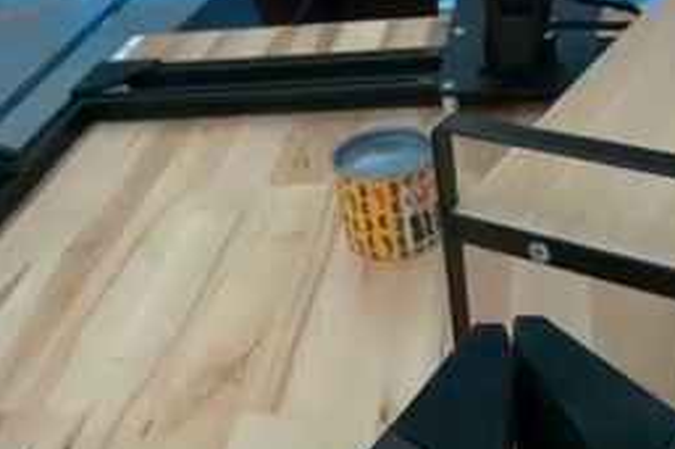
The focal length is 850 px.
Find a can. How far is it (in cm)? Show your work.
Position in the image: (384, 158)
Edge pixels: (379, 128), (396, 259)
Size in the image = √((396 - 379)² + (259 - 128)²) = 132 px
Actual size ≈ 8.1 cm
Depth = focal length · actual size / size in the image = 850 · 8.1 / 132 = 52.2 cm
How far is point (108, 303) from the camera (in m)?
0.502
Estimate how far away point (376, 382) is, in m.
0.429
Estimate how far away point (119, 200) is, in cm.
59.9
